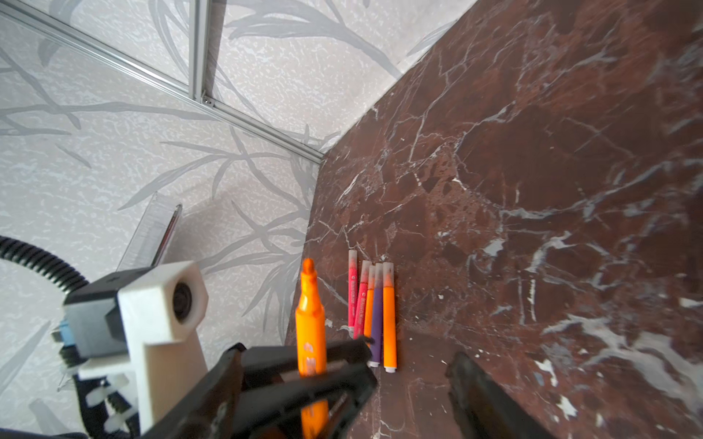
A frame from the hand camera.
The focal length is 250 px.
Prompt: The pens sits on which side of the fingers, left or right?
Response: right

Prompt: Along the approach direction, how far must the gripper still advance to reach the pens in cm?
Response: 21.0

